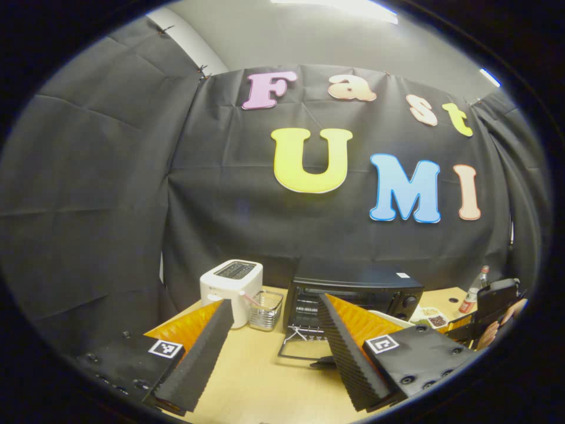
Where along the depth axis is the white toaster at pixel [231, 285], counting from the camera?
approximately 43.2 cm
Depth-wise, which is further back, pixel [237, 198] or pixel [249, 305]?
pixel [237, 198]
How far off is pixel [325, 99] from whoever took this picture?
approximately 80.4 cm
Roughly how far is pixel [325, 99] from the white toaster at pixel [231, 285] in the actual scene?
approximately 102.4 cm
Let me know the depth of pixel [154, 302].
approximately 64.2 cm
What distance is pixel [293, 328] from the camera at?
approximately 42.5 cm
